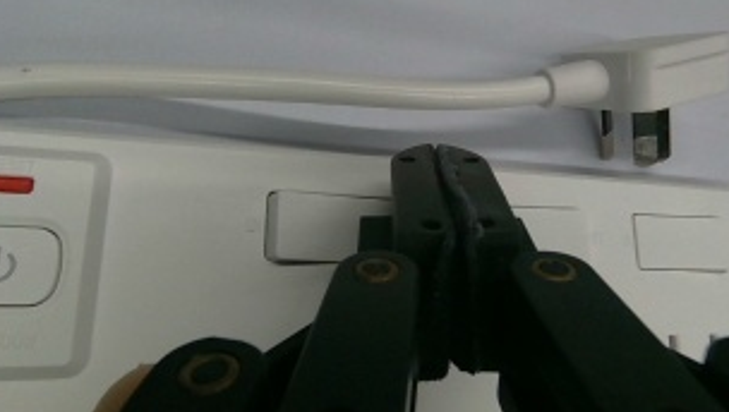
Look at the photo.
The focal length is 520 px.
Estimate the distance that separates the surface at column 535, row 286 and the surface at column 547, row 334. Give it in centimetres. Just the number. 0.9
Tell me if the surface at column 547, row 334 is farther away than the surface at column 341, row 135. No.
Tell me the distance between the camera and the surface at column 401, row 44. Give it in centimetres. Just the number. 14.5
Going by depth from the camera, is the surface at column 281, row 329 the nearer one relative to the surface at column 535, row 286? No.
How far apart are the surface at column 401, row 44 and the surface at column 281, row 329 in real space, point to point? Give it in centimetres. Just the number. 8.6
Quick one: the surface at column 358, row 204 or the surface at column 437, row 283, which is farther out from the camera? surface at column 358, row 204
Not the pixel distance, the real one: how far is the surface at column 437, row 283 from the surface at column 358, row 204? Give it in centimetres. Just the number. 3.3
